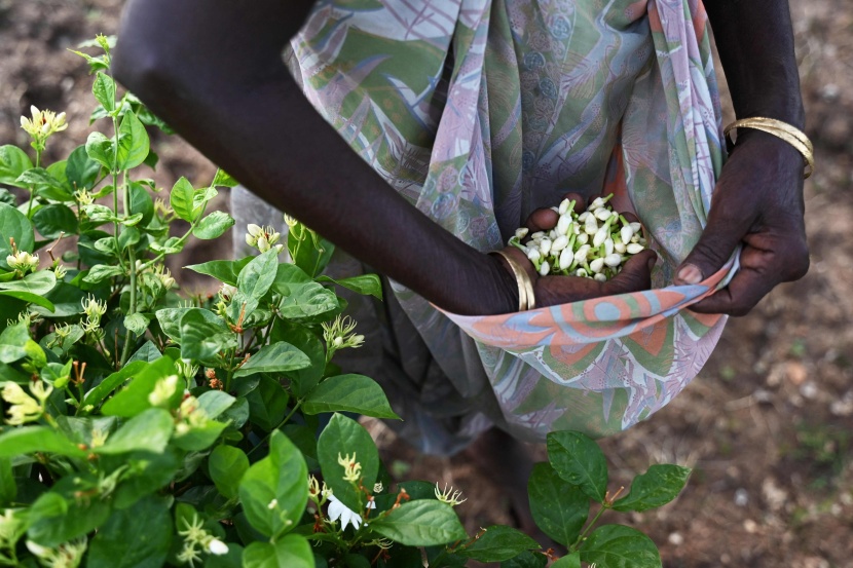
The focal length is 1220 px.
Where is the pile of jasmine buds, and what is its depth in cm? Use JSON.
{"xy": [583, 242], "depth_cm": 91.4}
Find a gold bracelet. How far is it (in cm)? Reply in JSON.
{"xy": [778, 133], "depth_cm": 93.6}
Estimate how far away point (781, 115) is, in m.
0.952
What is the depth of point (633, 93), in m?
0.941
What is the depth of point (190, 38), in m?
0.711
